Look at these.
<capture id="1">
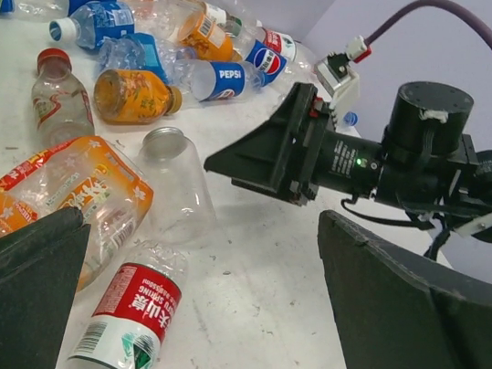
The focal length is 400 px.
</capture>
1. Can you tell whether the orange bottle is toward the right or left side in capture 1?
left
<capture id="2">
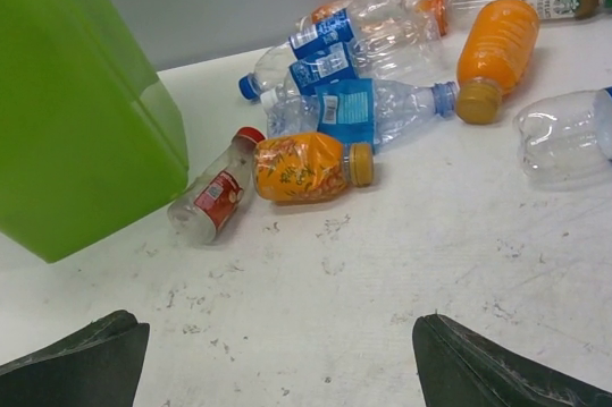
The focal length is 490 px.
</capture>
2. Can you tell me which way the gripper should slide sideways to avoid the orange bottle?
left
